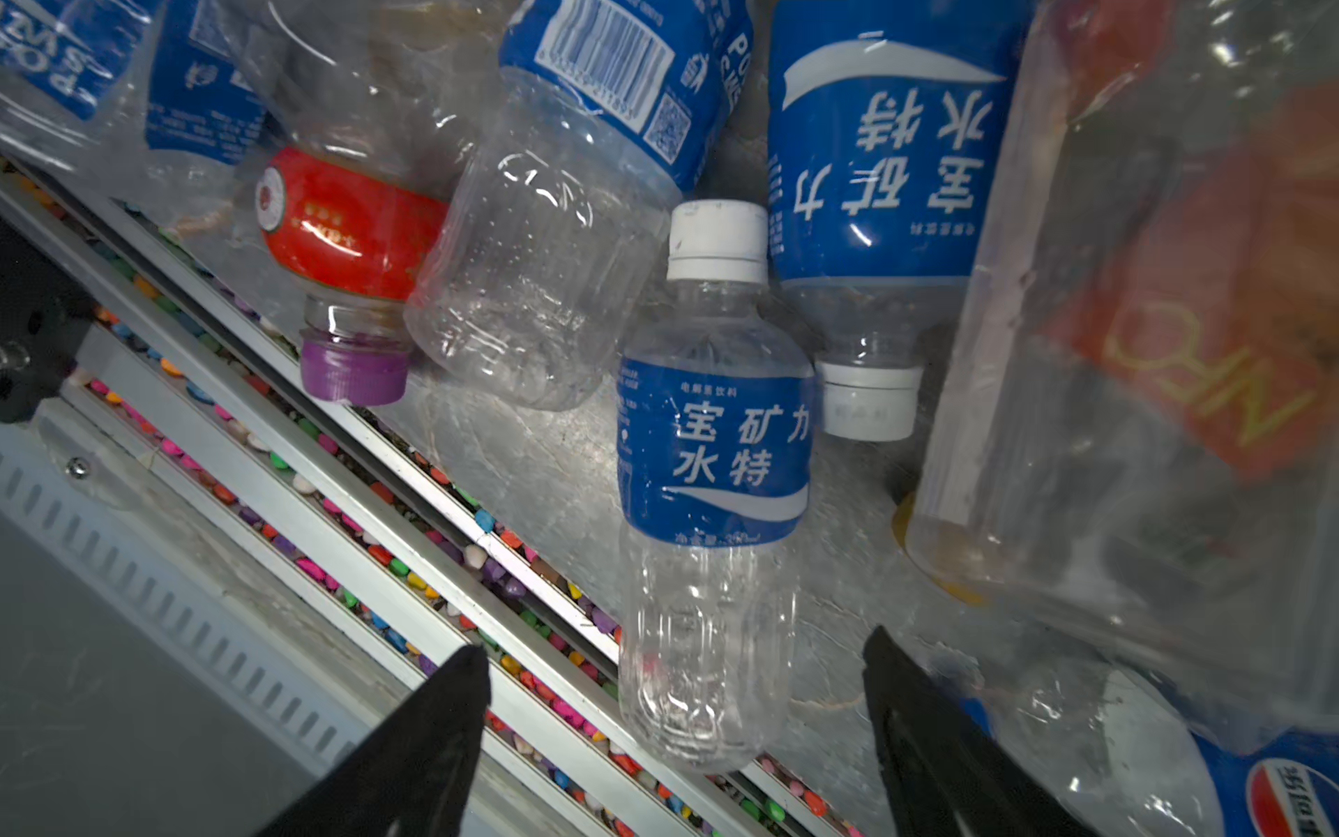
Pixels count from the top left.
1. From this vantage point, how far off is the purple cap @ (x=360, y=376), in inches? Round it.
6
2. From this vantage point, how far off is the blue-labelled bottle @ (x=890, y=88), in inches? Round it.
4
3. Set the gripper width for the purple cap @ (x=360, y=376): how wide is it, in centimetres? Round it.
2
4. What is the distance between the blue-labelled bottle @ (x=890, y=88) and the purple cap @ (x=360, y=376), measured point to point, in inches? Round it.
7
